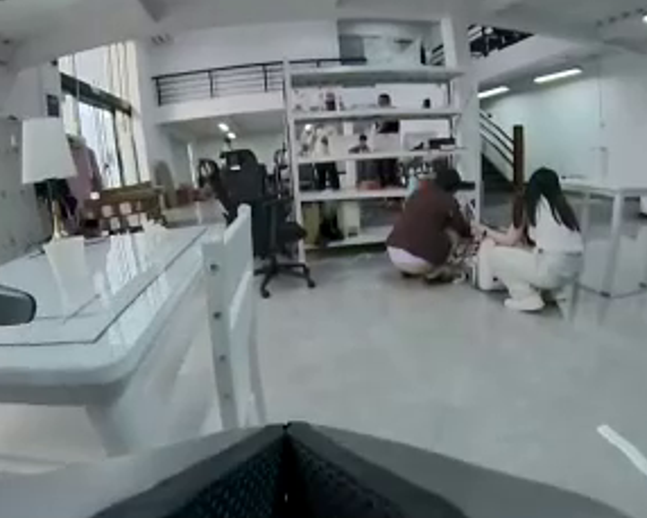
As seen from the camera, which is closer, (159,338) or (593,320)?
(159,338)

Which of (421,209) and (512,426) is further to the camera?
(421,209)

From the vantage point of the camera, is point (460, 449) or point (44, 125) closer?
point (44, 125)

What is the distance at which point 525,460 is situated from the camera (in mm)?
972

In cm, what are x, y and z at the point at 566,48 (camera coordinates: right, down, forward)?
(337.2, -283.4, 372.9)

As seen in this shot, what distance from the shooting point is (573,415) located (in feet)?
3.71

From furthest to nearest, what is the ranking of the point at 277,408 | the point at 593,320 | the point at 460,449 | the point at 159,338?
the point at 593,320
the point at 277,408
the point at 460,449
the point at 159,338

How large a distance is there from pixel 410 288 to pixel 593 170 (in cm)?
172.4

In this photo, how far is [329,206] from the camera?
3.65 m

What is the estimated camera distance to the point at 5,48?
100.71 inches

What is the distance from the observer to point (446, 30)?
11.683ft

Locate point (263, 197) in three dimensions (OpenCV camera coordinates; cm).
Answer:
(-53.8, -55.6, 301.9)

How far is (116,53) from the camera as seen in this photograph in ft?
13.45

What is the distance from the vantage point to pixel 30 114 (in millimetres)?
3244

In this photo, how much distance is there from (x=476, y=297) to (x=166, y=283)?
2281 millimetres

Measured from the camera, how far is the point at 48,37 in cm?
275.4

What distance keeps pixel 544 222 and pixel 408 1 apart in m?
3.11

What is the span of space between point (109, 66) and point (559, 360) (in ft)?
20.10

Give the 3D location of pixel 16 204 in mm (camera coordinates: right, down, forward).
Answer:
(-3060, -551, 2629)

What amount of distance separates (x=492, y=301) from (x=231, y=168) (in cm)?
238.4

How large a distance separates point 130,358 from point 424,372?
58.09 inches

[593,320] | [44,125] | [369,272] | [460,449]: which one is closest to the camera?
[44,125]

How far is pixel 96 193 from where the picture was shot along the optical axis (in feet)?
13.74
